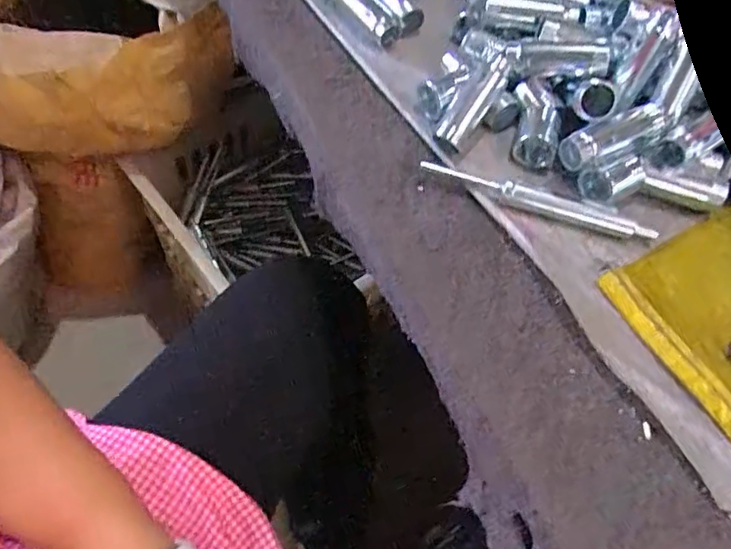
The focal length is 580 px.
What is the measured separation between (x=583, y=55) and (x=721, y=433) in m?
0.260

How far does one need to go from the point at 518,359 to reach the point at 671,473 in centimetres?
9.5

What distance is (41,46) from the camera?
664 millimetres

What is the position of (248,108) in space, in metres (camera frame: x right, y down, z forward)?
(-0.148, -0.210, 0.730)

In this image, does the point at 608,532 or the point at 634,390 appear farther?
the point at 634,390

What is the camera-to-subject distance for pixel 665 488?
0.965ft

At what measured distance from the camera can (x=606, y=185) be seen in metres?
0.383

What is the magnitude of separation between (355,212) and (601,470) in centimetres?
21.5

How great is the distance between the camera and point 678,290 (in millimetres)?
363

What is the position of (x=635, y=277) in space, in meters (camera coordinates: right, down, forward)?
(0.169, 0.002, 0.361)

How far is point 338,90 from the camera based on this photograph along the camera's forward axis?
17.25 inches

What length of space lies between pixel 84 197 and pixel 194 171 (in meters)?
0.162

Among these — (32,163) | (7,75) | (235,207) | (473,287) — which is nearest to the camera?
(473,287)

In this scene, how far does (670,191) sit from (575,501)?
0.739 feet

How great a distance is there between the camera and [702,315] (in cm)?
35.3

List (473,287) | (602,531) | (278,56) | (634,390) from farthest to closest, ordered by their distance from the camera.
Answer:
1. (278,56)
2. (473,287)
3. (634,390)
4. (602,531)

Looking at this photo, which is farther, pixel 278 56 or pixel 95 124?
pixel 95 124

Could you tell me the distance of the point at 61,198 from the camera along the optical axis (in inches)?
32.72

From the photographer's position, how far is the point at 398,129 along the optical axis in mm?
417

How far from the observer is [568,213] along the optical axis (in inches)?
14.98

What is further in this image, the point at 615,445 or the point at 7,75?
the point at 7,75

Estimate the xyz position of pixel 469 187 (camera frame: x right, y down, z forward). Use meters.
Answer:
(0.071, -0.059, 0.393)

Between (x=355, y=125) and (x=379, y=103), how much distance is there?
26 millimetres
